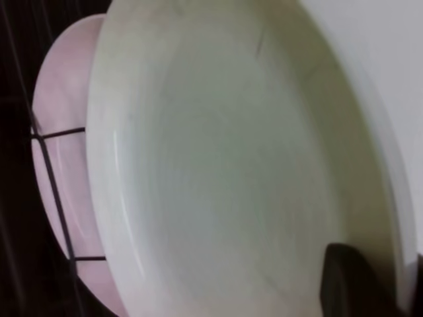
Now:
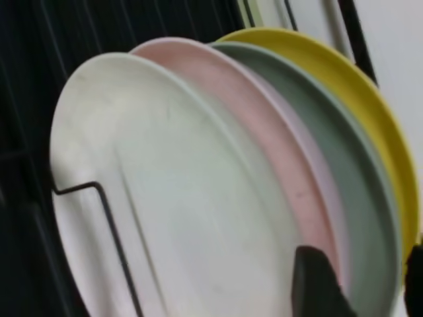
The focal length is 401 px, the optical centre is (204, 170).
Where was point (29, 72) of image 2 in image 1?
out of view
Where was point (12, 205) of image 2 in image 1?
out of view
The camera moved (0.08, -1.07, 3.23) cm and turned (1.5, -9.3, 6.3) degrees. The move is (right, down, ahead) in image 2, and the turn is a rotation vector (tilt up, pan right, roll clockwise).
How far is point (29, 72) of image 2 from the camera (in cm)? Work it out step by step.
Same point in image 1: out of view, so can't triangulate
Depth: about 27.5 cm
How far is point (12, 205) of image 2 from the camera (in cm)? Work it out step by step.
Same point in image 1: out of view, so can't triangulate
Depth: about 25.7 cm
